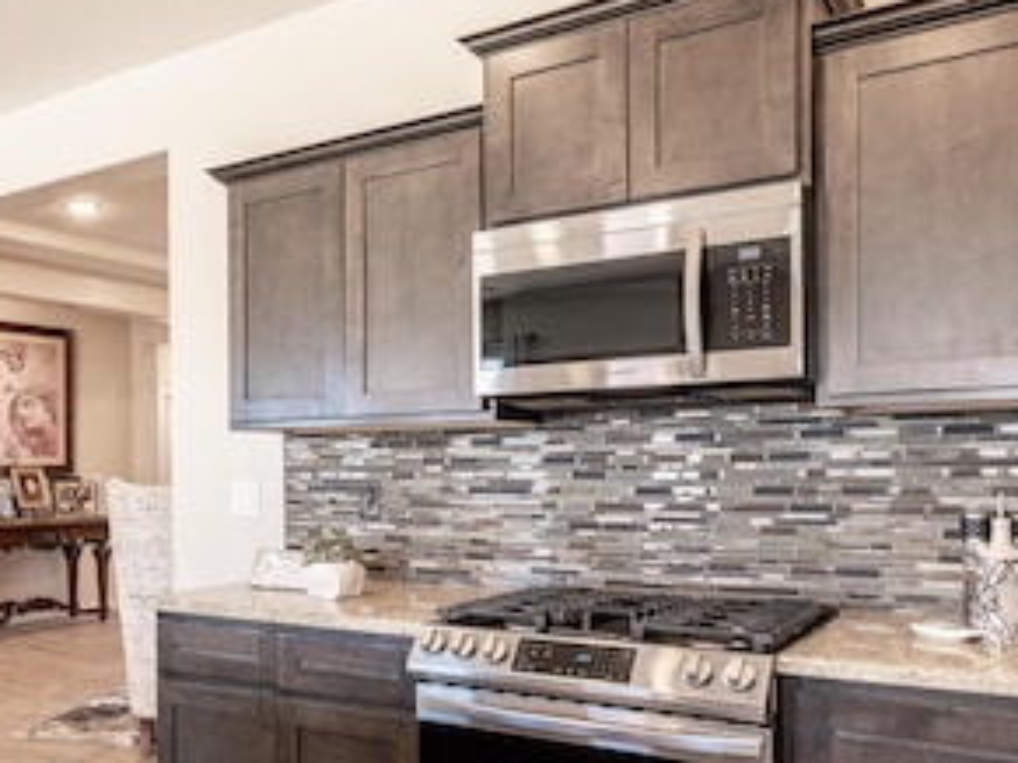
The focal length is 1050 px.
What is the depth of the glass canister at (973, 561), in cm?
213.1
